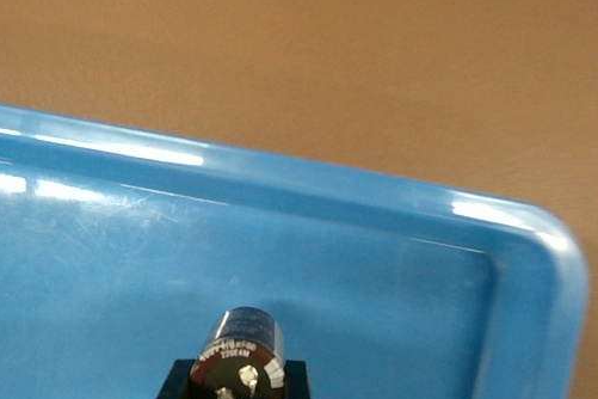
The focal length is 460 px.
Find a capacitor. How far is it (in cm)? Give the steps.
Location: (236, 370)
Edge pixels: (190, 370), (284, 370)
Apparent size = 284 − 190 = 94 px
Actual size ≈ 2.9 cm
Distance = focal length × actual size ÷ apparent size = 460 × 2.9 ÷ 94 = 14.2 cm
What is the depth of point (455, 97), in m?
0.225
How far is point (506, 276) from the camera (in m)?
0.221
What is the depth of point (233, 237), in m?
0.224
